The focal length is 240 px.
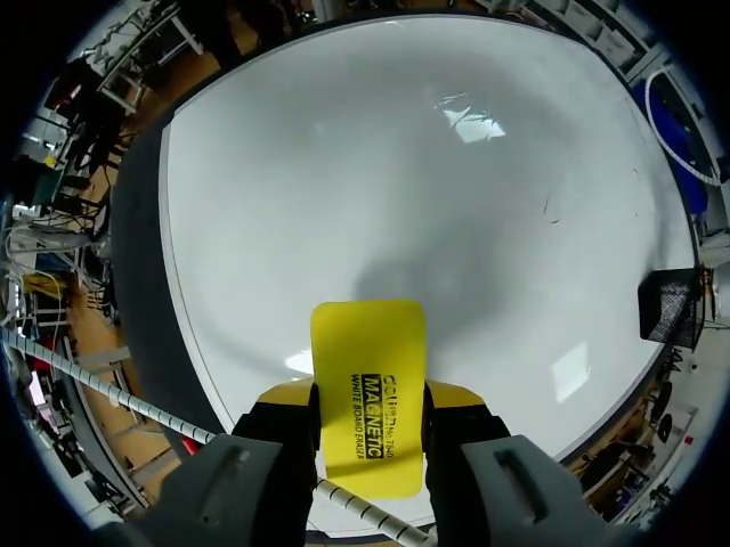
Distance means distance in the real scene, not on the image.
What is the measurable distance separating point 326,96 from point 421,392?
240 millimetres

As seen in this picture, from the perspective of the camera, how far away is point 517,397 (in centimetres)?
15.5

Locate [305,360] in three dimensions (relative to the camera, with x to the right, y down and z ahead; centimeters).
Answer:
(-4.9, 6.0, 16.6)

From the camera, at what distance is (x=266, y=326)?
168mm

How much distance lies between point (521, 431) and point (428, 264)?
0.177 m

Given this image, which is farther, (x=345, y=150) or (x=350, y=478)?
(x=345, y=150)

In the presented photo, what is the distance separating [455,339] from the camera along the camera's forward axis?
160 millimetres

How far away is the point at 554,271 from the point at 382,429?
0.579 feet

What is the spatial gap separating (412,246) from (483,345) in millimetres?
90

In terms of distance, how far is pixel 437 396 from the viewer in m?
0.088

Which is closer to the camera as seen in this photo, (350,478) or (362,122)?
(350,478)

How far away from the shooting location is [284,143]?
0.568 feet

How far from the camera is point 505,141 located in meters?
0.162

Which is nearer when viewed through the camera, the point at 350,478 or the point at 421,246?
the point at 350,478

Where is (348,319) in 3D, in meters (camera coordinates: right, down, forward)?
(-0.009, 0.016, 0.095)

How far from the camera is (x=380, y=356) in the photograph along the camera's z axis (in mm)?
93

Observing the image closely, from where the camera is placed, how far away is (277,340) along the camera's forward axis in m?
0.167

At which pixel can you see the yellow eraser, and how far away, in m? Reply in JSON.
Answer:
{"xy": [367, 353], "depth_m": 0.093}
